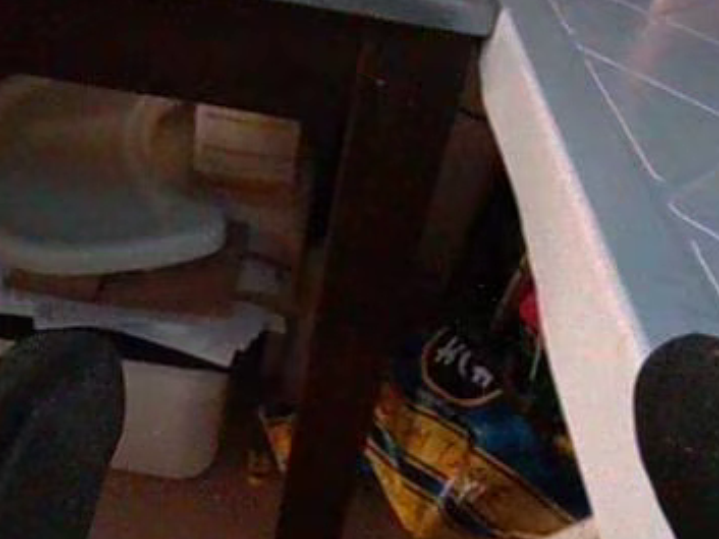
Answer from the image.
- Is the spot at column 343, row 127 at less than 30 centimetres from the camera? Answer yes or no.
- No
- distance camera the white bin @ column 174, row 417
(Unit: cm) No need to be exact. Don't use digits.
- Ninety centimetres
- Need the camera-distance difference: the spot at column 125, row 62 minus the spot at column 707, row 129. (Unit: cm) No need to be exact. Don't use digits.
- Twelve centimetres
